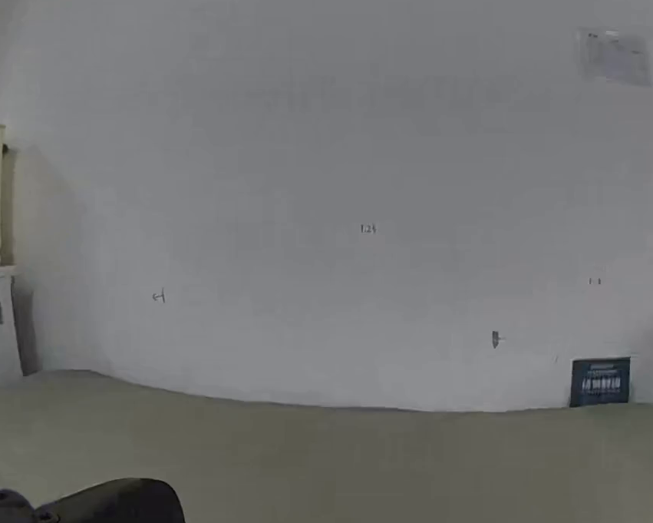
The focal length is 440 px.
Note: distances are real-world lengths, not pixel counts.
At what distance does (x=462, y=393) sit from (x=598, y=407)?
1.226 feet

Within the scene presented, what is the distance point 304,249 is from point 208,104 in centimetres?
50.5

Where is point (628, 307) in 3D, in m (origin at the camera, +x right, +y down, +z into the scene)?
(0.798, 0.124, 0.965)

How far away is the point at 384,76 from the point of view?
107.8 centimetres

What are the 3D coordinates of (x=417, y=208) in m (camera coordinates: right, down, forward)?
(0.228, -0.135, 1.082)

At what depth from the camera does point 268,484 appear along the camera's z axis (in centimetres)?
73.3

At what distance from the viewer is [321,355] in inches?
45.75

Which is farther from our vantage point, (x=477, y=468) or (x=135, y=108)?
(x=135, y=108)

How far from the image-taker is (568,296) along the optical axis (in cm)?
100.5

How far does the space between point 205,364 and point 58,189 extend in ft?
2.617

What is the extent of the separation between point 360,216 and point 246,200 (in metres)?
0.316

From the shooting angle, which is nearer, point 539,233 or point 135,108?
point 539,233

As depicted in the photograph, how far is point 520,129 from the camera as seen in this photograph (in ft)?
3.309

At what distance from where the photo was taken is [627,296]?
96.5 centimetres

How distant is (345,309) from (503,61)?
77.9 cm

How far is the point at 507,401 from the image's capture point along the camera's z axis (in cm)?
105.5

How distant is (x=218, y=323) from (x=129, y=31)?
0.983 meters

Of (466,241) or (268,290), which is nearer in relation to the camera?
(466,241)

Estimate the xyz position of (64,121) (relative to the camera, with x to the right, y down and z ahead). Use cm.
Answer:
(-93.8, -47.2, 133.3)

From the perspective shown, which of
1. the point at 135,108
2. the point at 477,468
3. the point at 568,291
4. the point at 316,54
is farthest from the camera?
the point at 135,108

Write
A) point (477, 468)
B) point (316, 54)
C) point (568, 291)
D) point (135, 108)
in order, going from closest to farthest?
1. point (477, 468)
2. point (568, 291)
3. point (316, 54)
4. point (135, 108)

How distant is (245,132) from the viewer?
1.173 metres

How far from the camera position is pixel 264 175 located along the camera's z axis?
3.834 ft
